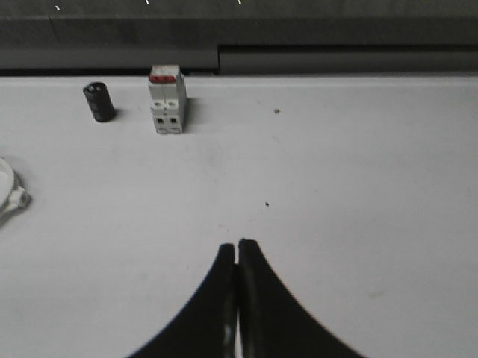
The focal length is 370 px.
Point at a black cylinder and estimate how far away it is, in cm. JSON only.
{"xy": [97, 95], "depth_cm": 47.9}
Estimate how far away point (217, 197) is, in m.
0.416
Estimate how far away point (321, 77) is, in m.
0.574
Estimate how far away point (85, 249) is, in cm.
37.2
